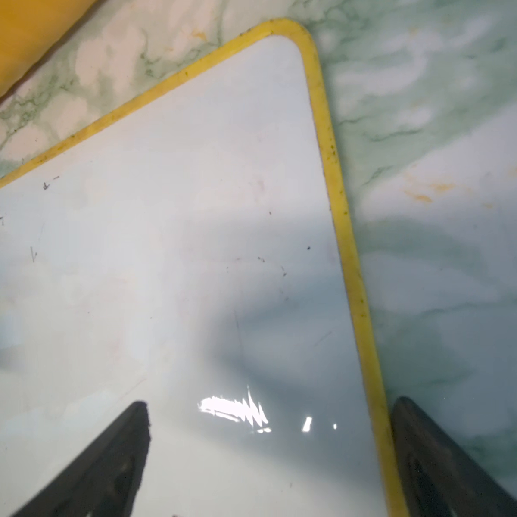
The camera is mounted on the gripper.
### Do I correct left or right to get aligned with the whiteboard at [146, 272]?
left

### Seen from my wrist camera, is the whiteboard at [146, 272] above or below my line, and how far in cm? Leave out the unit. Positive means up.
1.6

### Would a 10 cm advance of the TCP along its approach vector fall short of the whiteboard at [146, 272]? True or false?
False

